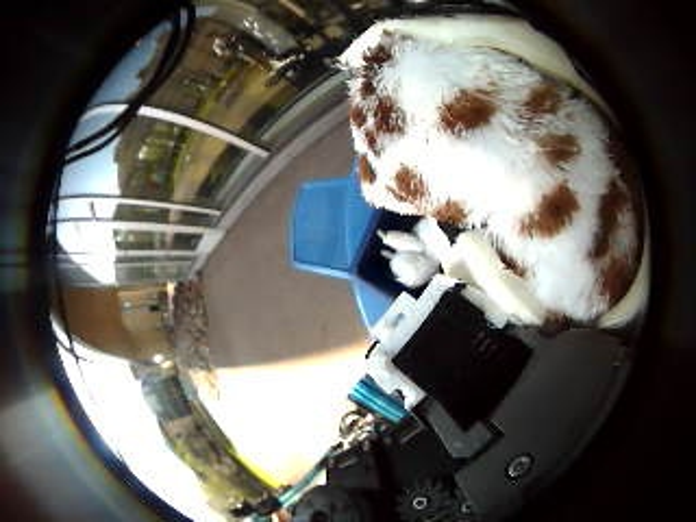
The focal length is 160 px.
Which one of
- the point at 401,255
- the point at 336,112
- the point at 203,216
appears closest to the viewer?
the point at 401,255

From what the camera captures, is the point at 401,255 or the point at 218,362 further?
the point at 218,362

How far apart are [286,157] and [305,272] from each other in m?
1.128

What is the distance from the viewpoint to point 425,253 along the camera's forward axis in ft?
0.756

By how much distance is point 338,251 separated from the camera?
76.4 centimetres

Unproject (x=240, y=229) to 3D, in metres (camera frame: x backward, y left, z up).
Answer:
(-1.955, 1.418, 0.360)

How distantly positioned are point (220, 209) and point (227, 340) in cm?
219.9

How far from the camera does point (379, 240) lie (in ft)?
0.902

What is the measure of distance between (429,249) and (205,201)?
242.9 cm

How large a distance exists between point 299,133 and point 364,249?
4.811 feet

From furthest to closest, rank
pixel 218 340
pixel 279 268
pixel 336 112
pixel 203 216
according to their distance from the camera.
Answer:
pixel 218 340, pixel 203 216, pixel 279 268, pixel 336 112

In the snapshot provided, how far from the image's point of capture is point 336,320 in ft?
4.175

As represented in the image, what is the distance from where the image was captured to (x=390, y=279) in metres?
0.288

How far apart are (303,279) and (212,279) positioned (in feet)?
7.841

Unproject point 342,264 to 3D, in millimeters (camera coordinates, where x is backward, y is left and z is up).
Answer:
(-750, 21, -35)

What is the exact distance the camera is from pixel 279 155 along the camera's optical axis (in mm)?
1348

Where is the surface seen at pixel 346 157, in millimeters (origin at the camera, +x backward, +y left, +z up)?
(-1208, 2, 791)

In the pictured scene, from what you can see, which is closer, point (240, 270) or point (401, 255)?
point (401, 255)

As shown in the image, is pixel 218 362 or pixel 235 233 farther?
pixel 218 362

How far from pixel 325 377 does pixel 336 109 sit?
7.676ft

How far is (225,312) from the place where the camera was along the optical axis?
2.255 m

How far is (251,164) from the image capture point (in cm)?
144.8

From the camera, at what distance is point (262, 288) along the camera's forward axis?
5.614ft
